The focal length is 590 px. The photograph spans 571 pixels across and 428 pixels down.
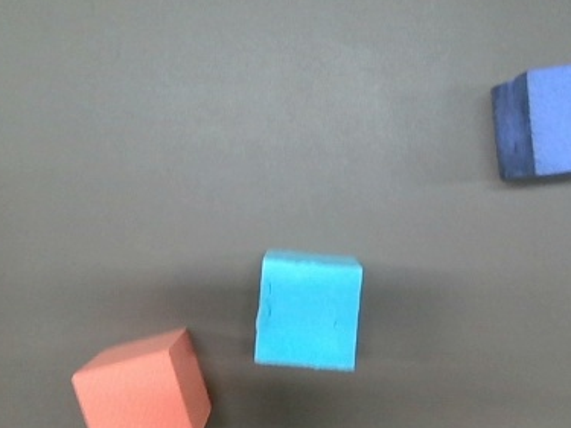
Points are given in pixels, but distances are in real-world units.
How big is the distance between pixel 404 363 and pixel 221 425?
0.133 metres

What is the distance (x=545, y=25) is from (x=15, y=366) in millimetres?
418

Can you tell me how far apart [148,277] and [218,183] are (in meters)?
0.079

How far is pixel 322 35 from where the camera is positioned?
0.387 metres

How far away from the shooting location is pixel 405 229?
0.391 metres

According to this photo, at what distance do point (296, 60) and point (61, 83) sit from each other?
0.497 feet

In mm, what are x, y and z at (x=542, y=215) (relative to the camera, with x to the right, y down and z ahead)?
(171, 1, 389)

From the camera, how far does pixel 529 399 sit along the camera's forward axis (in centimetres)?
39.4

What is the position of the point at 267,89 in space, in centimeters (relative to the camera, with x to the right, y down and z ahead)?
(-1.1, -8.0, 38.9)

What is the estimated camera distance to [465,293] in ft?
1.285

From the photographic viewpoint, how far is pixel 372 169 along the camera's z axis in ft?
1.279

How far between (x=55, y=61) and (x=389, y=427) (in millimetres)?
328

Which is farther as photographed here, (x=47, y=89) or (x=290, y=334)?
(x=47, y=89)

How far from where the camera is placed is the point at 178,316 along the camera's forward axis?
396 mm

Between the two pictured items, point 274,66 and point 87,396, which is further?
point 274,66

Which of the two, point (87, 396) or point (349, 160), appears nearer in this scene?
point (87, 396)

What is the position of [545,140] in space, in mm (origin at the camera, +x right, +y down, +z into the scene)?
(145, -41, 329)

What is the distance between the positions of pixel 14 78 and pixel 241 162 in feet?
0.509

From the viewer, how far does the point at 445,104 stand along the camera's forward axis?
38.7cm

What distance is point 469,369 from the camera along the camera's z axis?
393 millimetres

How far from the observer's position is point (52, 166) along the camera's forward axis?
39.3cm
